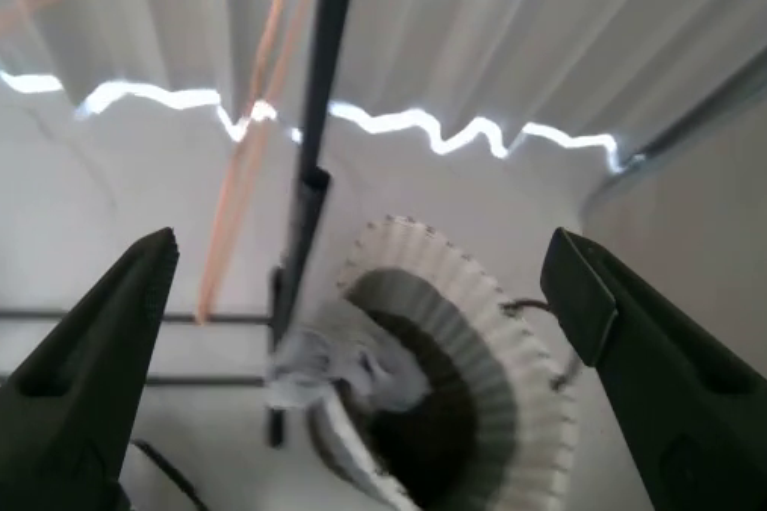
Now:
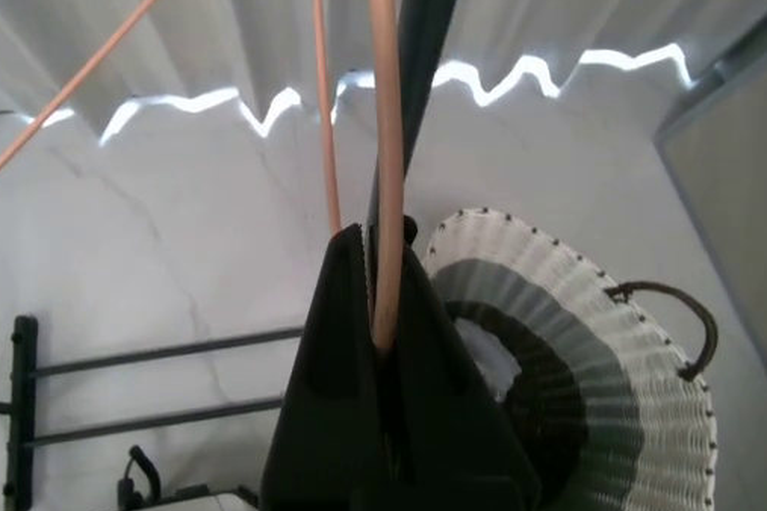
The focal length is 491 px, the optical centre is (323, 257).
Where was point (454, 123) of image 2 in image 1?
[412, 164]
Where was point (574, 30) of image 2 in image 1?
[522, 102]
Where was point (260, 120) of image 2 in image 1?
[234, 124]
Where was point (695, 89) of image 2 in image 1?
[618, 175]
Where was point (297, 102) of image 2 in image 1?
[272, 115]
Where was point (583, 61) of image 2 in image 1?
[526, 131]
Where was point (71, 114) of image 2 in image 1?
[57, 85]
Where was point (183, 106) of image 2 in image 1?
[166, 101]
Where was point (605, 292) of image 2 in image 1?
[500, 307]
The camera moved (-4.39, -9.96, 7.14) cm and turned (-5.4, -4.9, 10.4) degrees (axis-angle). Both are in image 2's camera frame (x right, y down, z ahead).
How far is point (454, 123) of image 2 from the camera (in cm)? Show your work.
In image 1: (412, 164)
Lens distortion: small
Without the rotation = (412, 164) rotated by (5.4, 4.9, -10.4) degrees = (435, 94)
Parallax in y = 94 - 123 = -29 px
Pixels from centre = 94 - 257 = -163 px
Depth = (focal length × move down - pixels from centre × move ahead) / parallax = (491 × (-9.96) - (-163) × 7.14) / (-29) = (-4890.36 - (-1163.82)) / (-29) = -3726.54 / (-29) = 128.5 cm
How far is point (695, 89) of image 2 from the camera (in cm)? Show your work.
In image 1: (618, 175)
Lens distortion: too large to triangulate
Depth ≈ 125.3 cm
